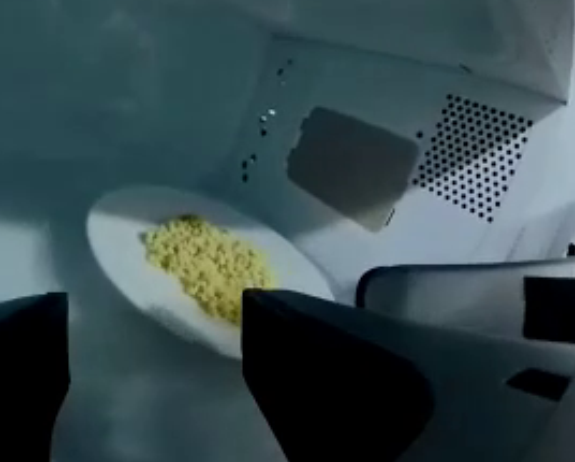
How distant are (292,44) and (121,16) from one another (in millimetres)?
161

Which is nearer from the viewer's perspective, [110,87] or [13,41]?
[13,41]

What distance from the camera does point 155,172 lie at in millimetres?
284

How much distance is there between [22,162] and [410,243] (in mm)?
279

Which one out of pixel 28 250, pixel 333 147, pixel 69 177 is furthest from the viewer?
pixel 333 147

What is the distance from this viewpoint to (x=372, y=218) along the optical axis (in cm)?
24.8

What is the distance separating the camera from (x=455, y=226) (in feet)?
0.701

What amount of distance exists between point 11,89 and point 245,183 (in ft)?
0.750

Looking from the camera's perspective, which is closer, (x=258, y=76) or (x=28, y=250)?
(x=28, y=250)

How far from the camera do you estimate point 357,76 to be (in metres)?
0.249

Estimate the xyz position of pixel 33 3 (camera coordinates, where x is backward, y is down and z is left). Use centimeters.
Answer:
(-13.4, -15.0, 16.1)

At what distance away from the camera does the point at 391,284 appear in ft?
0.449

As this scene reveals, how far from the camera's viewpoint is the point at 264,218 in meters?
0.309

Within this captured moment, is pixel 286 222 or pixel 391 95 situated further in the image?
pixel 286 222

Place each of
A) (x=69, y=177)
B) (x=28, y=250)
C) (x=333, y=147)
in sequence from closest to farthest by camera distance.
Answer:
(x=28, y=250)
(x=69, y=177)
(x=333, y=147)

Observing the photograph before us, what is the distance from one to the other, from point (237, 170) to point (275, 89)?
0.090m

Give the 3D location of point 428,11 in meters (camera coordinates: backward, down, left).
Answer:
(-0.162, -0.112, -0.087)

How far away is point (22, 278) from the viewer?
120mm

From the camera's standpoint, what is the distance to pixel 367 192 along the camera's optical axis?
0.249 m

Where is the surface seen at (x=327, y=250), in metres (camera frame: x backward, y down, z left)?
(-0.269, 0.015, -0.030)

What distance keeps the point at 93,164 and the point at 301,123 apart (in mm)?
185

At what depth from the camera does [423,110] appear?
0.724 feet

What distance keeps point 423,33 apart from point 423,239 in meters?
0.127
